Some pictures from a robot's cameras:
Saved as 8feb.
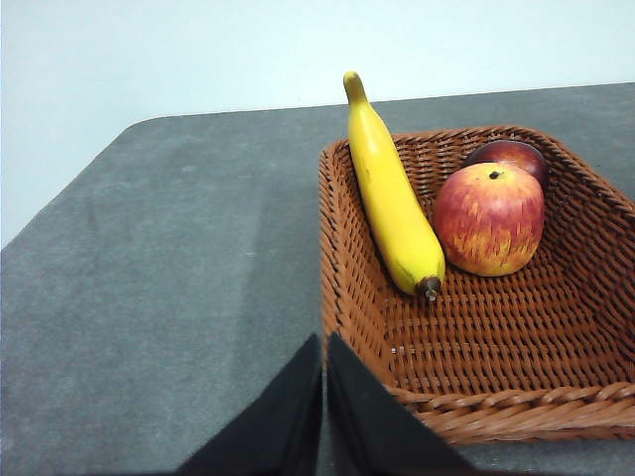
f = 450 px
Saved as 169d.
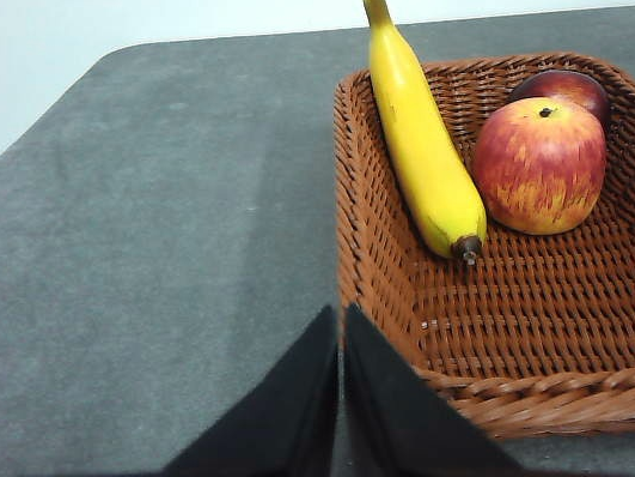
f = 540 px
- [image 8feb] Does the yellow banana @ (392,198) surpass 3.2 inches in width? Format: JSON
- {"result": false}
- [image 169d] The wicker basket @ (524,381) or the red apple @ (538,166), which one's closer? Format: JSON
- {"result": "wicker basket"}
